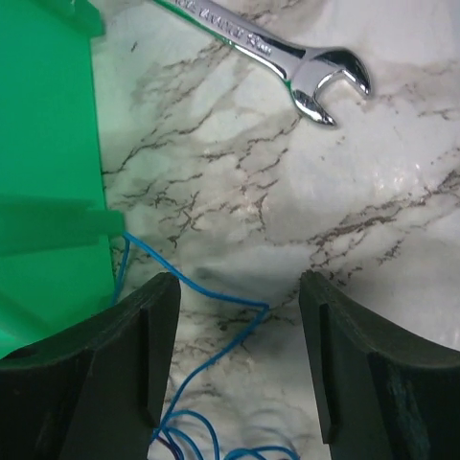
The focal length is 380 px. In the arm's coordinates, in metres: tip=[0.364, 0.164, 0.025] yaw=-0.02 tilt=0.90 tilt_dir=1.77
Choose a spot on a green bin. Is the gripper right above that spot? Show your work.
Green bin: pixel (29, 224)
Going straight down, the gripper lands at: (247, 278)
Error right in the image ~ -0.051 m
Error up in the image ~ 0.022 m
Image right, in the arm's axes = (cos(yaw), sin(yaw)) = (cos(-0.02), sin(-0.02)) = (1.000, -0.020)
Image up, in the arm's axes = (-sin(yaw), cos(yaw)) = (0.020, 1.000)
Move = error right * image right + error up * image up = -0.051 * (1.000, -0.020) + 0.022 * (0.020, 1.000) = (-0.051, 0.023) m
Target = tip + move = (0.364, 0.164) + (-0.051, 0.023) = (0.313, 0.187) m
Length of the move = sqrt((-0.051)**2 + 0.023**2) = 0.056 m
Lined up (within 0.02 m)? 0.056 >= 0.02, so no
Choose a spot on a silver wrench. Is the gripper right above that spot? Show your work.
Silver wrench: pixel (304, 67)
Going straight down, the gripper lands at: (247, 278)
Error right in the image ~ 0.026 m
Error up in the image ~ 0.085 m
Image right, in the arm's axes = (cos(yaw), sin(yaw)) = (cos(-0.02), sin(-0.02)) = (1.000, -0.020)
Image up, in the arm's axes = (-sin(yaw), cos(yaw)) = (0.020, 1.000)
Move = error right * image right + error up * image up = 0.026 * (1.000, -0.020) + 0.085 * (0.020, 1.000) = (0.028, 0.084) m
Target = tip + move = (0.364, 0.164) + (0.028, 0.084) = (0.392, 0.248) m
Length of the move = sqrt(0.028**2 + 0.084**2) = 0.089 m
Lined up (within 0.02 m)? 0.089 >= 0.02, so no
